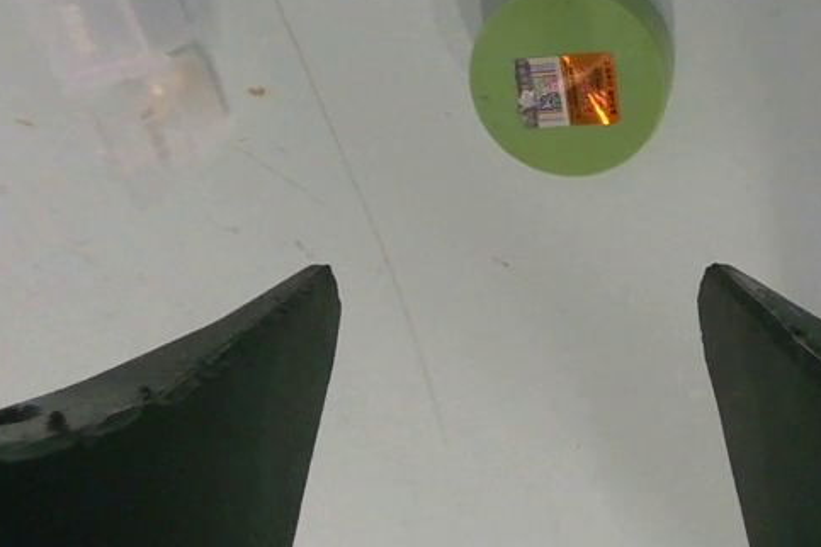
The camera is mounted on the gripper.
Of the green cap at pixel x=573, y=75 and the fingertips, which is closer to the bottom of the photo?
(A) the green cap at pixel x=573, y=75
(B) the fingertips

B

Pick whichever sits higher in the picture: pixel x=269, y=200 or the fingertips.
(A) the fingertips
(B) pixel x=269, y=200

B

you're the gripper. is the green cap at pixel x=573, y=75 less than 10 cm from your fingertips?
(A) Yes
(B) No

A

